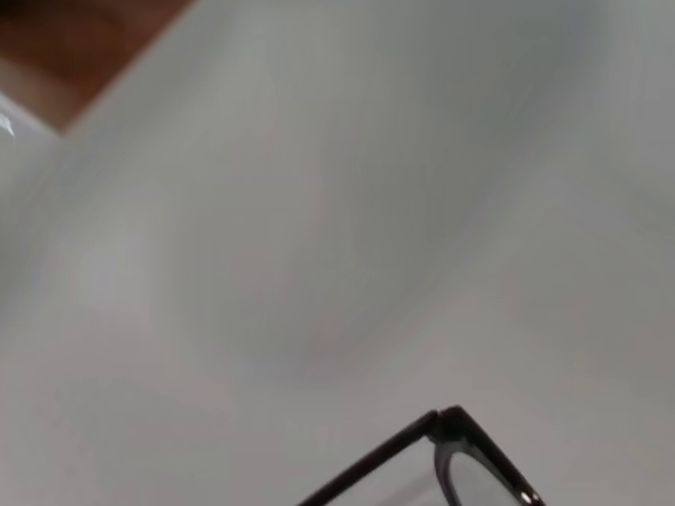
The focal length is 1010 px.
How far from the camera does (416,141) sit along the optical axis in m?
0.270

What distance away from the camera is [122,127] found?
26.7cm

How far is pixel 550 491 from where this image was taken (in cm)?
25.2

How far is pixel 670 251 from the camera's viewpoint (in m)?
0.270

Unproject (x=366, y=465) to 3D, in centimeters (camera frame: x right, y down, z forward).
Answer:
(0.7, 5.2, 24.7)

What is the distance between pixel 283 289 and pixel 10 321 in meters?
0.066

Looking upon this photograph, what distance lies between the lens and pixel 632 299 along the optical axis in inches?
10.53

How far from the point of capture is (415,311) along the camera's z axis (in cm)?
26.0

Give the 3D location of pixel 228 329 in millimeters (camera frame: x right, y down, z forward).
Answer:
(-27, 19, 252)

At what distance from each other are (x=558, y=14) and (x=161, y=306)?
140 millimetres

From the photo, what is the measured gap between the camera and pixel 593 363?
10.35 inches

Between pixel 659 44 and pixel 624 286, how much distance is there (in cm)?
7.4

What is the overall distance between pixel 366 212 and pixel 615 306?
70 mm

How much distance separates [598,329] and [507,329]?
0.082 feet

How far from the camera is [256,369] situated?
25.0 cm

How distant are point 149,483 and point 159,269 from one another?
2.07 inches

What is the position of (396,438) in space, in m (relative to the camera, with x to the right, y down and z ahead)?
(0.015, 0.046, 0.250)

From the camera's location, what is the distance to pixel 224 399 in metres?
0.247
